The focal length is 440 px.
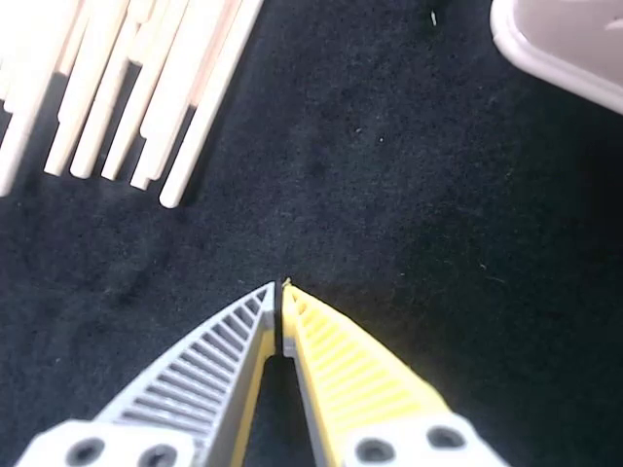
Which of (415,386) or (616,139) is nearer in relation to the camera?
(415,386)

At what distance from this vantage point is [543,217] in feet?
0.462

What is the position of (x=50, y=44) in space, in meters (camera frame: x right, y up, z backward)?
(-0.092, 0.067, -0.162)

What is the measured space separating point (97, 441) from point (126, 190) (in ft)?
0.358

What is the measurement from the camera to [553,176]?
141 millimetres

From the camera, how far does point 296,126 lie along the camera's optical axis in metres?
0.157

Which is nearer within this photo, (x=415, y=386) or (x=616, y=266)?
(x=415, y=386)

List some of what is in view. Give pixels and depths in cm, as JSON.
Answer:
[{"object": "pale wooden chopsticks", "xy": [147, 97], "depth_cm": 16.0}]

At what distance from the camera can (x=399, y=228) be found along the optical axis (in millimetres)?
140

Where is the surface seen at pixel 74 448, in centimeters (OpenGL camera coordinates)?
(-3.6, -3.5, -7.1)

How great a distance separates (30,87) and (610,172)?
0.201 meters

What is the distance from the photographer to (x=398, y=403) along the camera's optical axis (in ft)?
0.277

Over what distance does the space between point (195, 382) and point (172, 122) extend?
0.325ft

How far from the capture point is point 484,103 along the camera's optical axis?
0.473 feet

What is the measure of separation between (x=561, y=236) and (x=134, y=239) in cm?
14.5

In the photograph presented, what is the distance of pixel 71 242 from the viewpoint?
0.540 feet

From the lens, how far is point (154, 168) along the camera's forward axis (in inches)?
6.32
